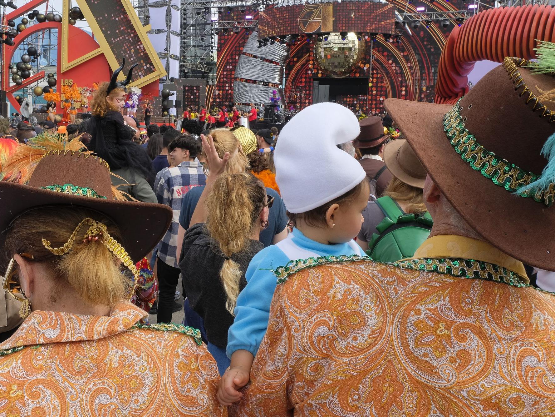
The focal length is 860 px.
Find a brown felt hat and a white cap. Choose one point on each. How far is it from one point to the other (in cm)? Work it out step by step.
Brown felt hat: at (54, 190), depth ≈ 156.4 cm
White cap: at (316, 157), depth ≈ 169.4 cm
Difference across the image ≈ 49.2 cm
Depth difference = 169.4 - 156.4 = 13.0 cm
Straight-line distance = √(difference across the image² + depth difference²) = √(49.2² + 13.0²) = 50.9 cm
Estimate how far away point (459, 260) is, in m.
1.45
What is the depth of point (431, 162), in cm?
144.0
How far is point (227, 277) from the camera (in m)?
2.32
